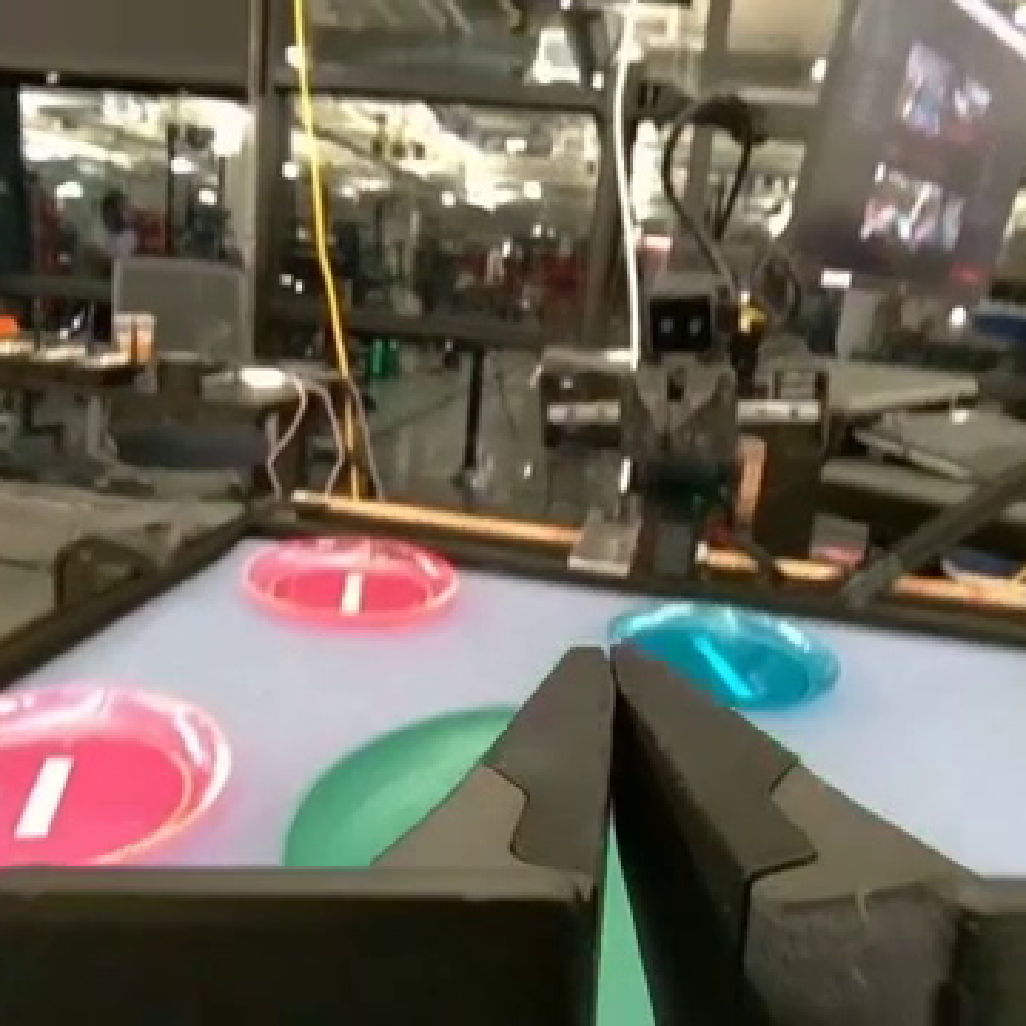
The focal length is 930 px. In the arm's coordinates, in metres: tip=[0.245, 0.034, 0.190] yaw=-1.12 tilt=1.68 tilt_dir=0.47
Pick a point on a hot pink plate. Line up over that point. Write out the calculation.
Hot pink plate: at (66, 773)
Spot straight below the gripper: below the picture
Gap right in the picture ~ -0.198 m
Gap up in the picture ~ 0.279 m
Picture right, in the arm's axes = (cos(yaw), sin(yaw)) = (cos(-1.12), sin(-1.12)) = (0.436, -0.900)
Picture up, in the arm's axes = (-sin(yaw), cos(yaw)) = (0.900, 0.436)
Move = gap right * picture right + gap up * picture up = -0.198 * (0.436, -0.900) + 0.279 * (0.900, 0.436) = (0.165, 0.300) m
Target = tip + move = (0.245, 0.034) + (0.165, 0.300) = (0.410, 0.334) m
Distance to move = sqrt(0.165**2 + 0.300**2) = 0.342 m
Lined up to begin with (within 0.02 m)? 0.342 >= 0.02, so no
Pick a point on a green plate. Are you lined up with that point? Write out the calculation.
Green plate: at (377, 793)
Spot straight below the gripper: below the picture
Gap right in the picture ~ -0.055 m
Gap up in the picture ~ 0.280 m
Picture right, in the arm's axes = (cos(yaw), sin(yaw)) = (cos(-1.12), sin(-1.12)) = (0.436, -0.900)
Picture up, in the arm's axes = (-sin(yaw), cos(yaw)) = (0.900, 0.436)
Move = gap right * picture right + gap up * picture up = -0.055 * (0.436, -0.900) + 0.280 * (0.900, 0.436) = (0.228, 0.172) m
Target = tip + move = (0.245, 0.034) + (0.228, 0.172) = (0.473, 0.206) m
Distance to move = sqrt(0.228**2 + 0.172**2) = 0.286 m
Lined up (within 0.02 m)? 0.286 >= 0.02, so no
